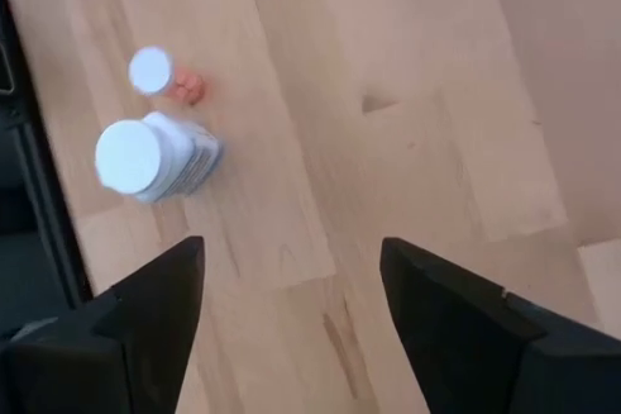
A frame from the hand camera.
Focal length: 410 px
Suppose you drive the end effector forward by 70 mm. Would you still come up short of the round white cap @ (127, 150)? yes
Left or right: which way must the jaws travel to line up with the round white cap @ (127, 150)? left
